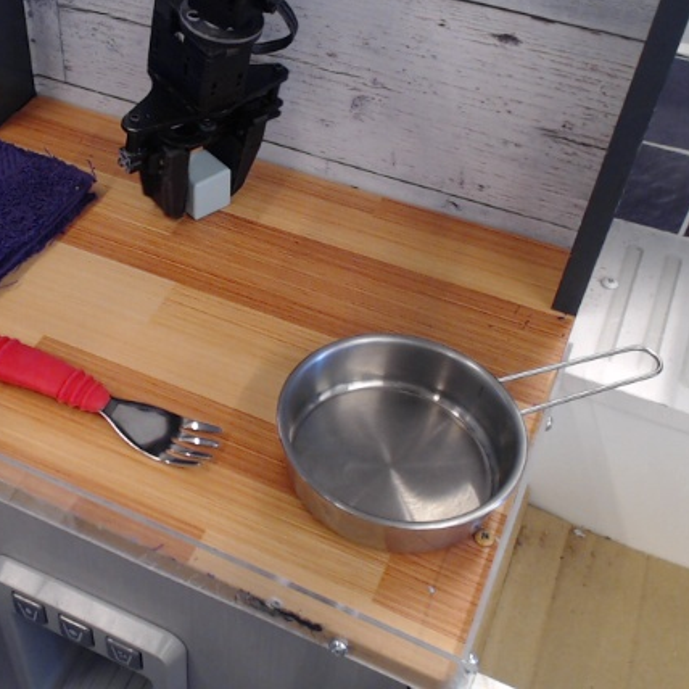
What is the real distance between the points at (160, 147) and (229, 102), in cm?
4.2
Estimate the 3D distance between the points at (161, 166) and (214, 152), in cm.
6.5
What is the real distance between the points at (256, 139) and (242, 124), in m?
0.011
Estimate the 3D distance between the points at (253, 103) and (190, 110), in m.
0.046
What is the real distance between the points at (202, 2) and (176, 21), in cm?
2.3
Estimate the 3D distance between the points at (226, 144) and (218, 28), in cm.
9.2
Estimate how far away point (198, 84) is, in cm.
47.0
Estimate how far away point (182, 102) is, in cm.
48.4
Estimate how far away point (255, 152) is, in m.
0.527
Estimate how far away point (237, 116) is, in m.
0.511
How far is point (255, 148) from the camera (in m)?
0.524
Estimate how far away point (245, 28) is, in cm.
45.0
